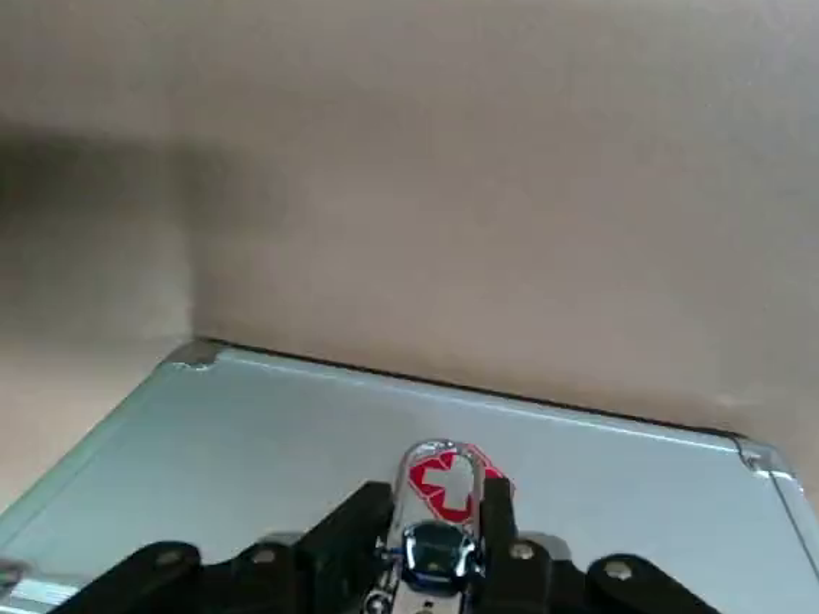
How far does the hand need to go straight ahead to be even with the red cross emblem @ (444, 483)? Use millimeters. Something like 16 mm.
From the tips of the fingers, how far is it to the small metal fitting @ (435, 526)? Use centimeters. Approximately 1.7 cm.
